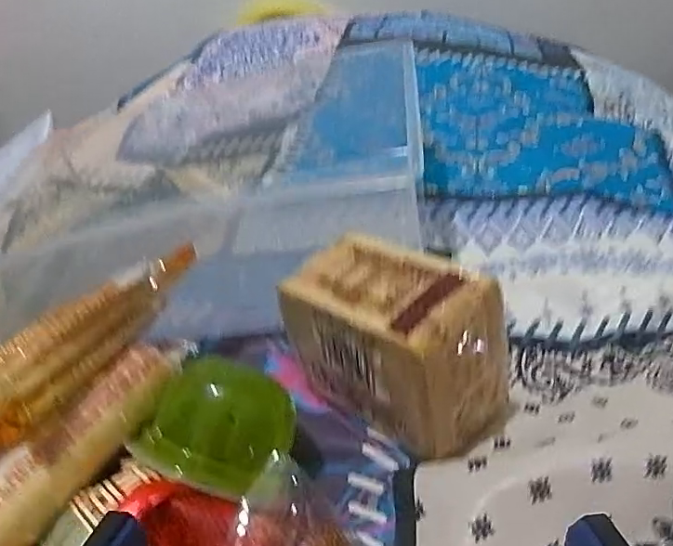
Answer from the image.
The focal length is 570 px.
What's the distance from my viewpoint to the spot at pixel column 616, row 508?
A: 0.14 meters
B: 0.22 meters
A
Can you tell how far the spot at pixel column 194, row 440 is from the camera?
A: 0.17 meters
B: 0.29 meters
A
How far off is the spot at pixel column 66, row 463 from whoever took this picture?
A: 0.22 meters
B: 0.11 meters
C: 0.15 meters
C
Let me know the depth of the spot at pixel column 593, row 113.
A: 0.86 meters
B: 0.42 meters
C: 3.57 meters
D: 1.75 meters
B
